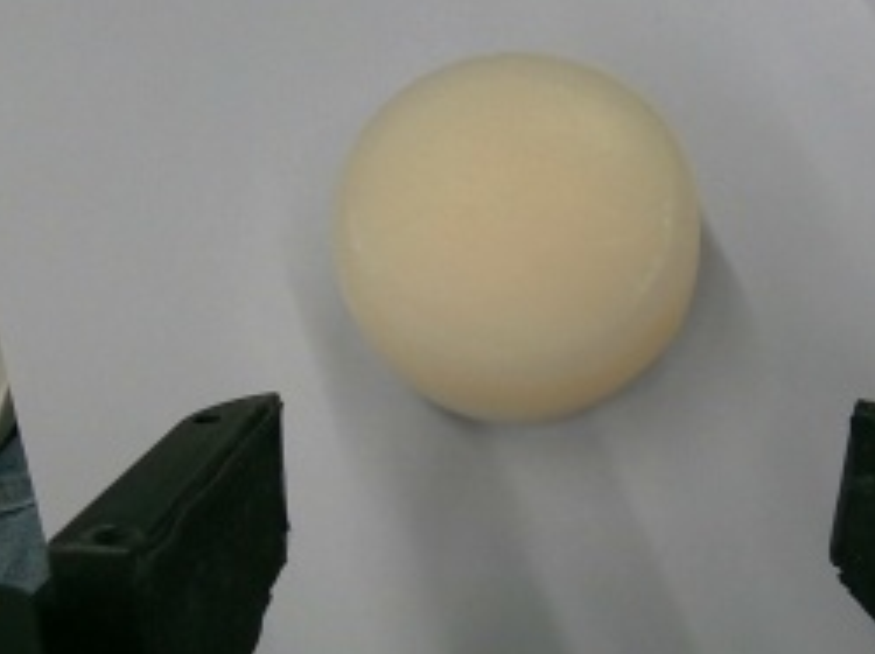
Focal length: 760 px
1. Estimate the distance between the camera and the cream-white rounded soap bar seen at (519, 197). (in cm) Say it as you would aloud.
Thirteen centimetres
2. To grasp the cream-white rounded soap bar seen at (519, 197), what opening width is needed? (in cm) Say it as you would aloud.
Six centimetres
